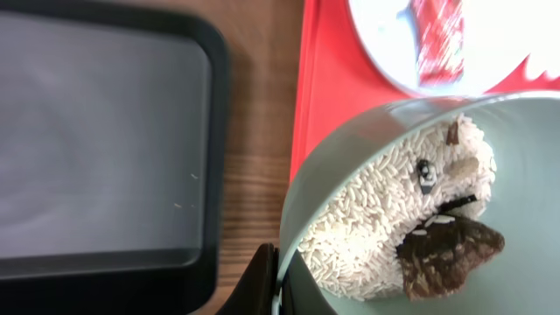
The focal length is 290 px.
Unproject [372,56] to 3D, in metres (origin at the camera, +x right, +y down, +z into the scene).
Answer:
(0.063, -0.070, 0.195)

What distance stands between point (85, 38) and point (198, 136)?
85mm

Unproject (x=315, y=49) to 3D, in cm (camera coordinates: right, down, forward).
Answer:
(2.4, -7.7, 20.0)

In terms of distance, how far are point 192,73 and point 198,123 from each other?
33 millimetres

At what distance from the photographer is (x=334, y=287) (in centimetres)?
12.9

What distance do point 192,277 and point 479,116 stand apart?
20.4 cm

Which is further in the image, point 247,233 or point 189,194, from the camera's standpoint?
point 247,233

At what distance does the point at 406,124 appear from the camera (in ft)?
0.24

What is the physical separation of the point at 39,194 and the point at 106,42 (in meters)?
0.10

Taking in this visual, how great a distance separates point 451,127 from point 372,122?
49mm

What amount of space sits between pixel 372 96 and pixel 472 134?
11.0cm

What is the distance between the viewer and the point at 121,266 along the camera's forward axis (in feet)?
0.67

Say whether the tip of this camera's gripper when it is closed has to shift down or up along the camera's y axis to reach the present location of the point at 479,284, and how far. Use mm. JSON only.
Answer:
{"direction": "down", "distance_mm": 26}

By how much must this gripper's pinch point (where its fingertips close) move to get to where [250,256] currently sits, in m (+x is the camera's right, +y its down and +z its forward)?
(-0.024, 0.048, 0.139)

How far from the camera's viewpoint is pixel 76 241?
0.19m

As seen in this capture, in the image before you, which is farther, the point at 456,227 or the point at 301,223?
the point at 456,227

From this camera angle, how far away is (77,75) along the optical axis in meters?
0.17

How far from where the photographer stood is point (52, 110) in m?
0.17

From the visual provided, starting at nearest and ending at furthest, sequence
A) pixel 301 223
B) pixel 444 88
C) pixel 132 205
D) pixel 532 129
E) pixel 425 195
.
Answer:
1. pixel 301 223
2. pixel 532 129
3. pixel 425 195
4. pixel 132 205
5. pixel 444 88

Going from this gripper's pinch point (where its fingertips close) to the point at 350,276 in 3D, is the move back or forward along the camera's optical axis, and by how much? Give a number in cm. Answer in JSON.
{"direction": "forward", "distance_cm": 3.5}

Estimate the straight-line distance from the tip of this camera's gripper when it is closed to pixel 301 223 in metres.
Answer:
0.03

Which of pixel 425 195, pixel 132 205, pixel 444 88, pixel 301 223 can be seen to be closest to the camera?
pixel 301 223

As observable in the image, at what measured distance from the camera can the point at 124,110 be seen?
6.98 inches

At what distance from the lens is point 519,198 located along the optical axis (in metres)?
0.12

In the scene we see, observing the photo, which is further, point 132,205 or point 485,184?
point 132,205

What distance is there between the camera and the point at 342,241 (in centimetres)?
12.6

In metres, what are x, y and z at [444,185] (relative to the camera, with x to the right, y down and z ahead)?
(0.073, 0.012, 0.127)
